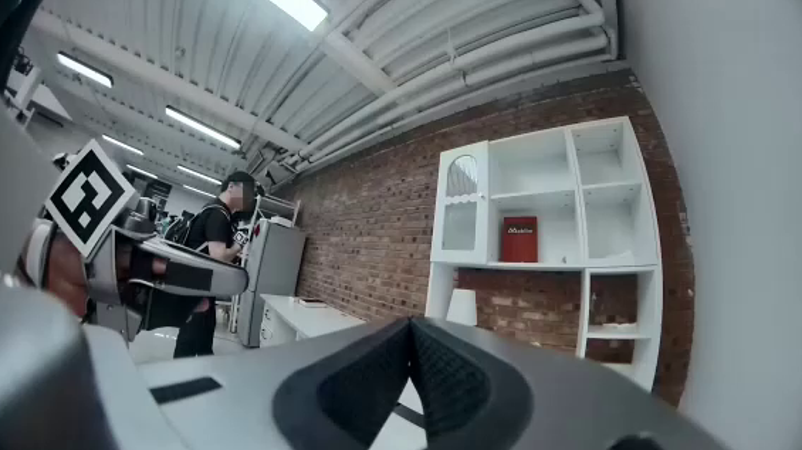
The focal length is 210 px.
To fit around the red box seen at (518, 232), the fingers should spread 180 mm.
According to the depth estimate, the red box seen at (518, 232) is 1024 mm from the camera.
